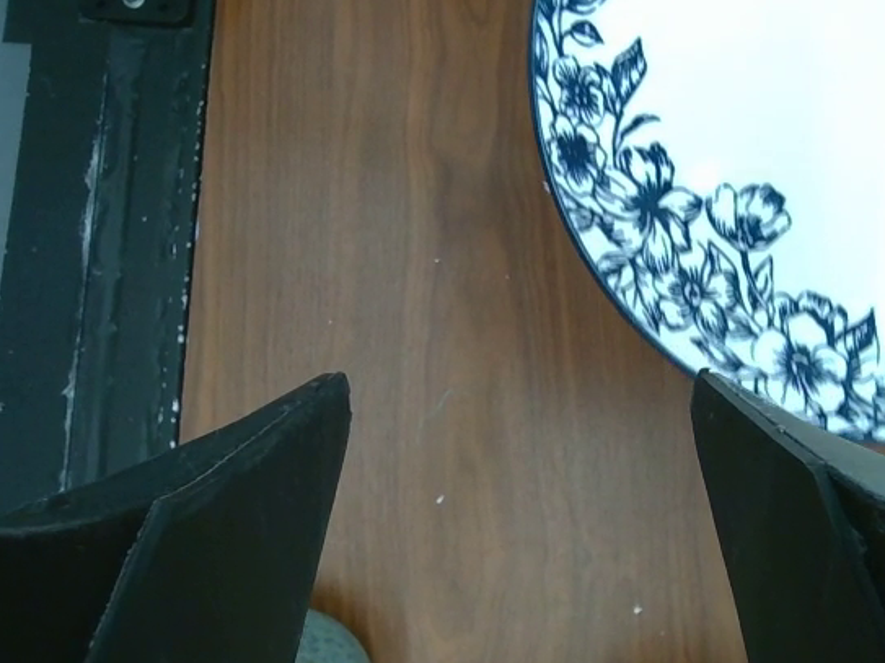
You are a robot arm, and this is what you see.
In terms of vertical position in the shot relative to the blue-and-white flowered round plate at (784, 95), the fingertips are further down.
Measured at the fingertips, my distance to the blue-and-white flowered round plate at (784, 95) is 12.8 cm.
